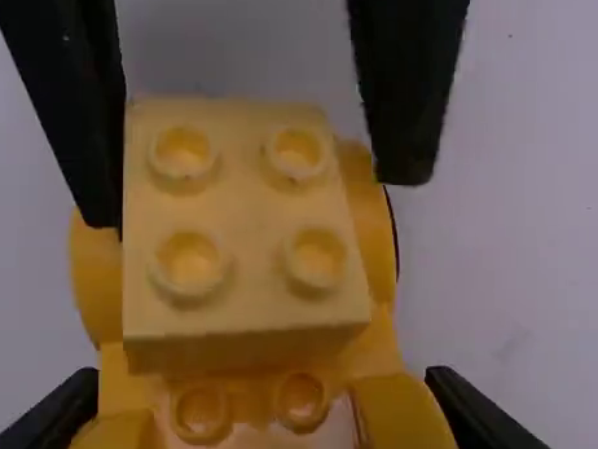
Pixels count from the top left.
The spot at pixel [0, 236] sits 11.9 centimeters from the camera.
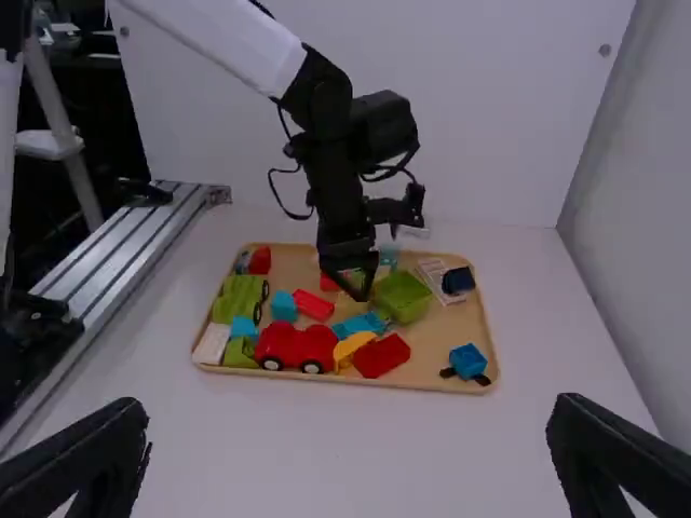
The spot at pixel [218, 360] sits 50.3 centimeters from the camera.
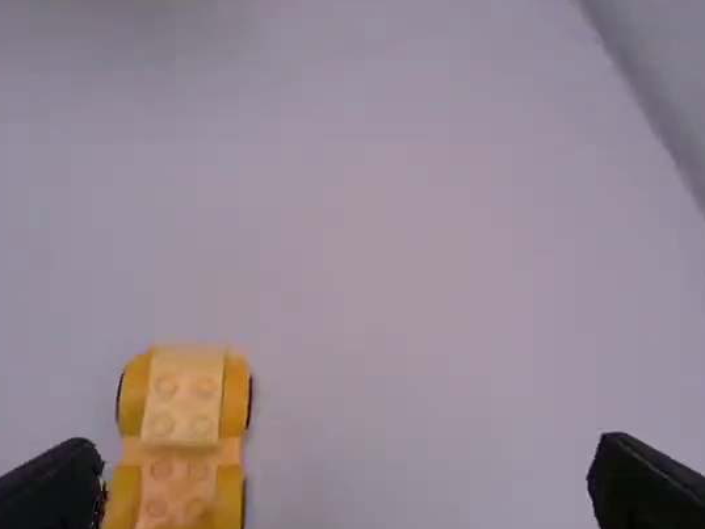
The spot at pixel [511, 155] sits 38.7 centimeters from the camera.
